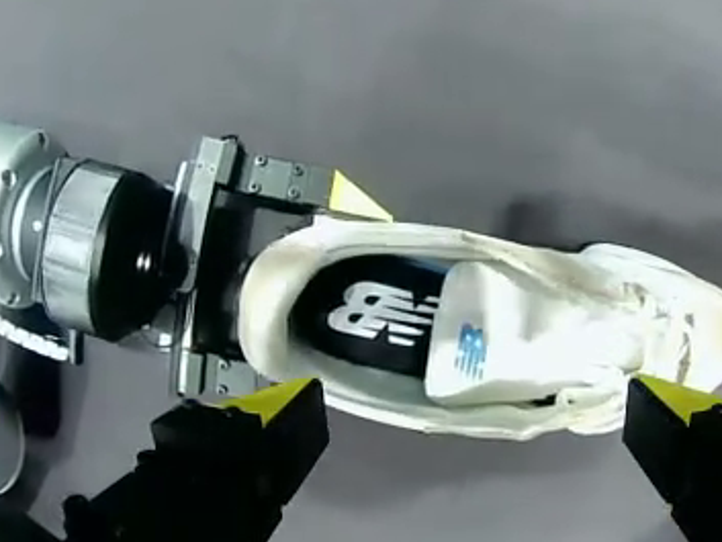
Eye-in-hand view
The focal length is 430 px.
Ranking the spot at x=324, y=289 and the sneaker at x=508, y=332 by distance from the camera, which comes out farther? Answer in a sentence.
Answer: Of the spot at x=324, y=289 and the sneaker at x=508, y=332, the one sitting further away is the spot at x=324, y=289.
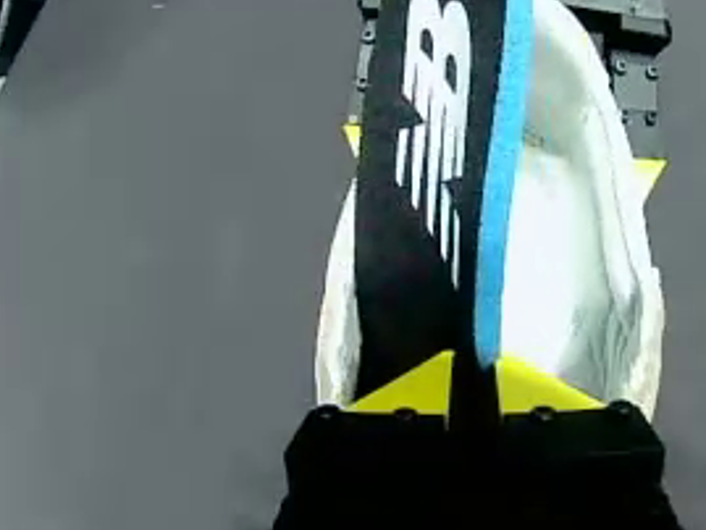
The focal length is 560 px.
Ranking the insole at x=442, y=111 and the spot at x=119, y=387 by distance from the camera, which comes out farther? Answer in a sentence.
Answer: Of the insole at x=442, y=111 and the spot at x=119, y=387, the one sitting further away is the spot at x=119, y=387.
